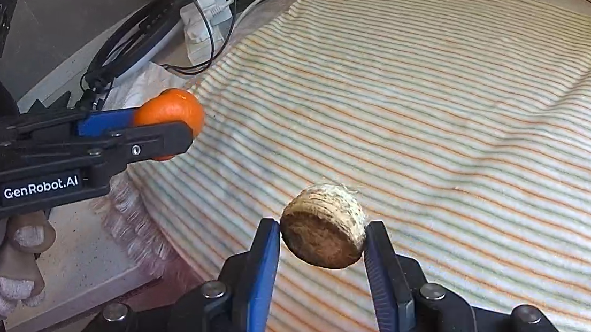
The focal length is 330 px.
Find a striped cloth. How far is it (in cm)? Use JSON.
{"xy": [501, 144], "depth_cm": 23.8}
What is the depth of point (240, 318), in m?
0.07
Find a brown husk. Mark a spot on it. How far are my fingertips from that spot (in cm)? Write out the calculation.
Where the fingertips would meet: pixel (320, 232), depth ≈ 12.9 cm
Brown husk: pixel (324, 234), depth ≈ 11.5 cm
Forward = object depth − fingertip depth = 11.5 − 12.9 = -1.4 cm
Right of the fingertips ≈ 0.2 cm
Down from the fingertips ≈ -0.3 cm
Straight-line distance = √(forward² + right² + down²) = √((-1.4)² + 0.2² + (-0.3)²) = 1.4 cm
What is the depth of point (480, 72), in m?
0.30
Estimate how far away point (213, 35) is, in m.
0.43
